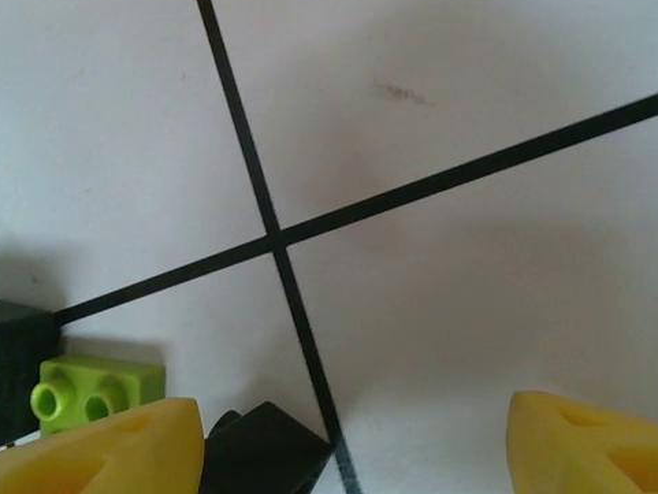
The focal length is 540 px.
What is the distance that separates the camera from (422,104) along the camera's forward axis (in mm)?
111

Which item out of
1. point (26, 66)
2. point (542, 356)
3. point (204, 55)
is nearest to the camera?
point (542, 356)

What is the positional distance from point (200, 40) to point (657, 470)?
12.3 cm

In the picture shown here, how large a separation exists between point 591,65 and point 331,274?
67 millimetres

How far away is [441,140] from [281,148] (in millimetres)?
36

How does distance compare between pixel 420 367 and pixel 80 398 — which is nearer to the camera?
pixel 420 367

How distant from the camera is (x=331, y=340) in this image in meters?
0.120

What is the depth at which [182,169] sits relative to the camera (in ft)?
0.434

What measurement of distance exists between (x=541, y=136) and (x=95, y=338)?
0.394 ft

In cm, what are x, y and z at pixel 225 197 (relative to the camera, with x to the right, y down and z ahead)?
(-2.5, -1.2, 12.8)

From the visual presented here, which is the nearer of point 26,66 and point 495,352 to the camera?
point 495,352

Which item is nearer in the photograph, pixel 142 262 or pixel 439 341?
pixel 439 341

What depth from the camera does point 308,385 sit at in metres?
0.123

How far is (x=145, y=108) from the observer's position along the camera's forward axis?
0.444ft

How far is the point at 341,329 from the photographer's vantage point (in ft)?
0.392

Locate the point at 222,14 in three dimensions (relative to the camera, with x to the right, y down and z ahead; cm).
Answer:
(-2.5, -5.5, 12.6)

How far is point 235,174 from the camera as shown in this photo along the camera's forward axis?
0.127 meters

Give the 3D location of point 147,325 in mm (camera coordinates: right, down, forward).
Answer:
(-46, 20, 138)

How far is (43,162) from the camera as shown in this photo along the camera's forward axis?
0.487 feet

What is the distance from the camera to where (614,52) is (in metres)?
0.097

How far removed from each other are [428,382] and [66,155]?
0.111 meters

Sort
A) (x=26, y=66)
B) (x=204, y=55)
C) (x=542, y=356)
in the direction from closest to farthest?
(x=542, y=356)
(x=204, y=55)
(x=26, y=66)

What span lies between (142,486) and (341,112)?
0.263 ft
